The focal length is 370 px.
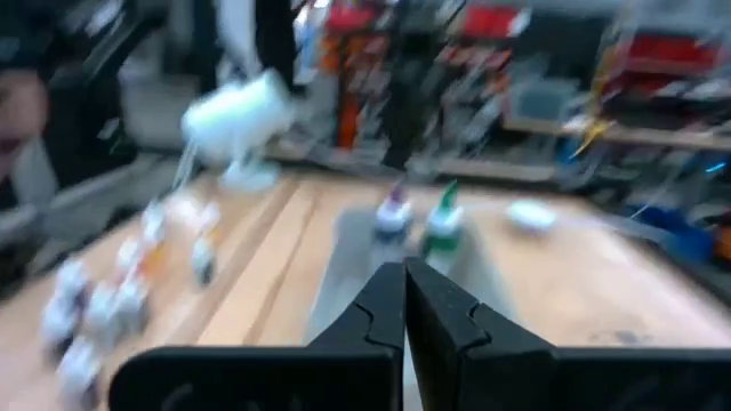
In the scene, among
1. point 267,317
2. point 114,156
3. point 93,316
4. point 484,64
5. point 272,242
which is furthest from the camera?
point 484,64

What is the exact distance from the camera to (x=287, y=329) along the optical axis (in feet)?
1.083

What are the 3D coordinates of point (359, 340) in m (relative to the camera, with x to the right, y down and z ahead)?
(-0.001, 0.022, 0.060)

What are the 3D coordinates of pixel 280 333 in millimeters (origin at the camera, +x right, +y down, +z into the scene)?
(-76, 111, 325)

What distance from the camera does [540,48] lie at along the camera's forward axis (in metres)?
3.418

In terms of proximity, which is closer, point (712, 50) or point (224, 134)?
point (224, 134)

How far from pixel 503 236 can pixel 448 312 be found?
19.92 inches

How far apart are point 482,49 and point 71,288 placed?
2101 millimetres

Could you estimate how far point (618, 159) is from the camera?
3.443 meters

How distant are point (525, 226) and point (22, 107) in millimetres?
753

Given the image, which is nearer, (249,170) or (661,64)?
(249,170)

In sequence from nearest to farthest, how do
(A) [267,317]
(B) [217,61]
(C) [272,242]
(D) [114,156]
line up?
(A) [267,317]
(C) [272,242]
(B) [217,61]
(D) [114,156]

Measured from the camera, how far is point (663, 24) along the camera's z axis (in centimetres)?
346.3

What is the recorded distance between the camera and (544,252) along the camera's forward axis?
0.506m

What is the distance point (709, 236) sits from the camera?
6.970 ft

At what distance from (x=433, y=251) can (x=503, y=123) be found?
1985mm

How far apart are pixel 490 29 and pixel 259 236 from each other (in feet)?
6.351

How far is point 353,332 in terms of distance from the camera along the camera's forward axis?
0.063 meters

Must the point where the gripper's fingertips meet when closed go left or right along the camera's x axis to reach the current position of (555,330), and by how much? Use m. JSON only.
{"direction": "right", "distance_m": 0.173}

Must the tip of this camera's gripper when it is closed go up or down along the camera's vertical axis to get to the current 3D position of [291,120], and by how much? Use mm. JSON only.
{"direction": "up", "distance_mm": 168}

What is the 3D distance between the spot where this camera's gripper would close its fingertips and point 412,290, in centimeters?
2.4

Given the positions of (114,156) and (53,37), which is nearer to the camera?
(53,37)

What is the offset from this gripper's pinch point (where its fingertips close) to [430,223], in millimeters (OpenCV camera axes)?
(47, -4, 233)

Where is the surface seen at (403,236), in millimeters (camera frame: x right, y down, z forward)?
(35, 28, 350)

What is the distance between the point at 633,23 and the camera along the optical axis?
3.459 m

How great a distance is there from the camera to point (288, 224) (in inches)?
20.61

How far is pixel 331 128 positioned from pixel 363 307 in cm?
253.8
